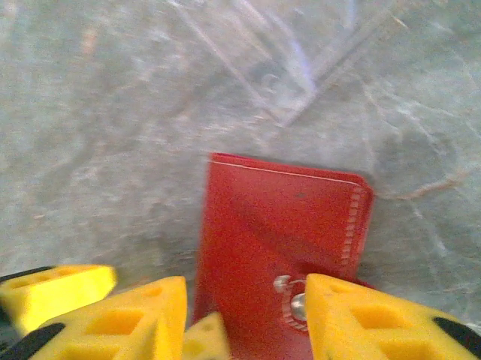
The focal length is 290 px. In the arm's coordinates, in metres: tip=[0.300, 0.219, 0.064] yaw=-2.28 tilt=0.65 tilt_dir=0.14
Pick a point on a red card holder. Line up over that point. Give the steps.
Red card holder: at (288, 221)
Going straight down, the gripper lands at: (290, 254)
Offset right in the picture ≈ -0.002 m
Offset up in the picture ≈ 0.014 m
Picture right, in the arm's axes = (cos(yaw), sin(yaw)) = (cos(-2.28), sin(-2.28)) = (-0.651, -0.759)
Picture up, in the arm's axes = (-sin(yaw), cos(yaw)) = (0.759, -0.651)
Move = offset right · picture right + offset up · picture up = -0.002 · (-0.651, -0.759) + 0.014 · (0.759, -0.651) = (0.012, -0.008) m
Goal = tip + move = (0.300, 0.219) + (0.012, -0.008) = (0.312, 0.211) m
Length of the move = √(0.012² + (-0.008)²) = 0.014 m
Lined up before moving (within 0.02 m)? 0.014 < 0.02, so yes
